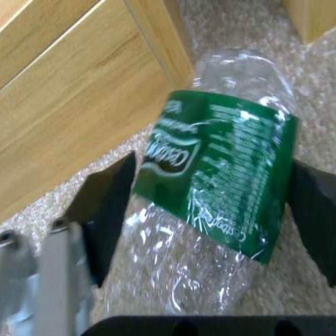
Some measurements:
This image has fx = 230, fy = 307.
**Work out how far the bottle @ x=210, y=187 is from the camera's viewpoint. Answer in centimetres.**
9.7 cm.

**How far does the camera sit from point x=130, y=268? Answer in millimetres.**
143 mm.

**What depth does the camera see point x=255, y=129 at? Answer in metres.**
0.097 m.

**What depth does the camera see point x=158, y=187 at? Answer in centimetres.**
10.9 cm.

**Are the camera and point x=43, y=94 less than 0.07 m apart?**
No.

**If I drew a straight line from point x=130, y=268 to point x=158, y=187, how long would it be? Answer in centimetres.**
5.6 cm.

